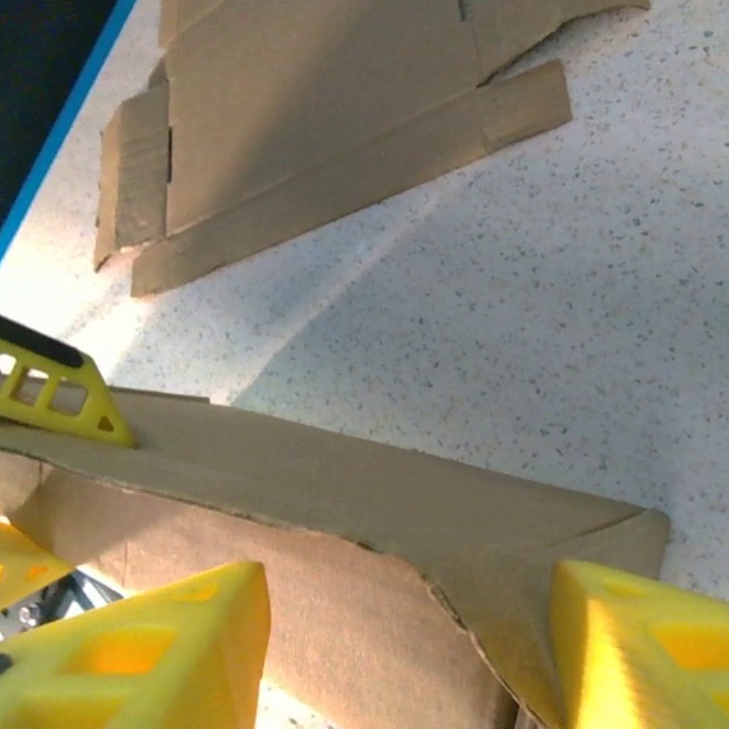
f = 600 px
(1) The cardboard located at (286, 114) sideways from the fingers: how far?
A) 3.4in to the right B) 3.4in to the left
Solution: B)
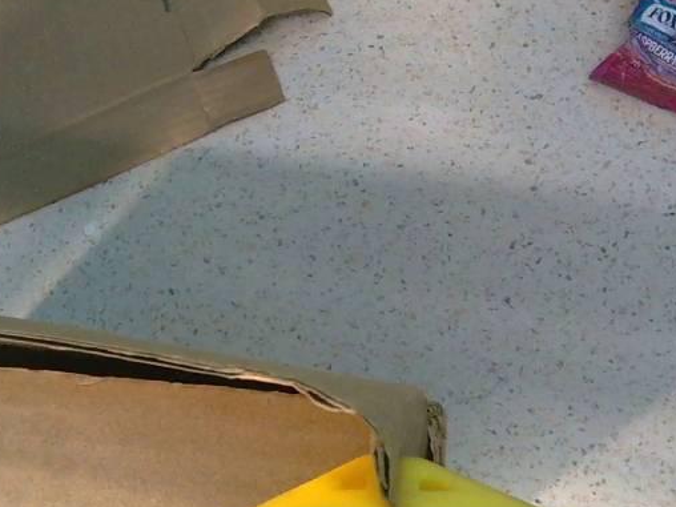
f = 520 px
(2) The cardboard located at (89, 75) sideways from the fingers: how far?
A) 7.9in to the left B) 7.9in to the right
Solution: A)
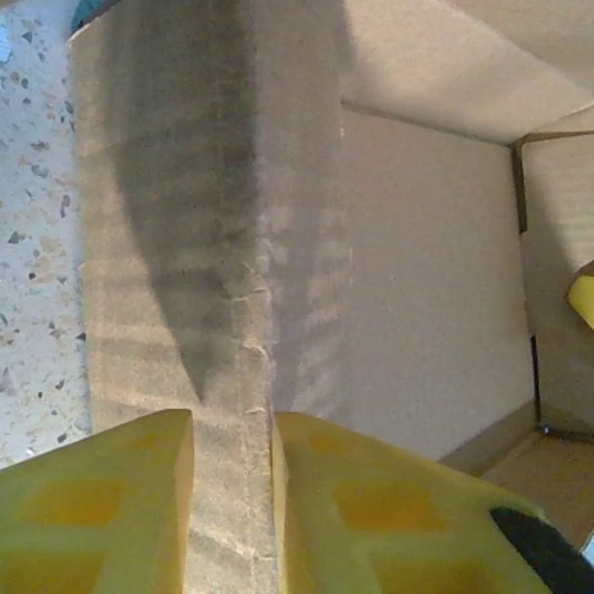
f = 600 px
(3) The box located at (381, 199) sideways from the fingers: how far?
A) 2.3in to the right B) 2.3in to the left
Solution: A)
